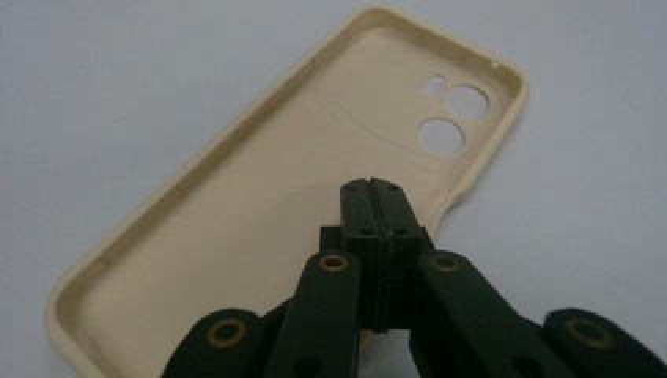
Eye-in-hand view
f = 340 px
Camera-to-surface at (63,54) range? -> 16.2 centimetres.
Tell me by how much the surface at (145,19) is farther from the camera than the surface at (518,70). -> 3.1 centimetres.
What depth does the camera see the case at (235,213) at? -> 12.2 centimetres.
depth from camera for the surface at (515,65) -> 14.2 centimetres.
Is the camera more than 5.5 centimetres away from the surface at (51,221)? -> Yes.
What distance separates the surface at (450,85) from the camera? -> 14.5 centimetres.
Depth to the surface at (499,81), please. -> 14.4 centimetres.
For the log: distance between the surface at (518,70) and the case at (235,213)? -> 12.7 centimetres.
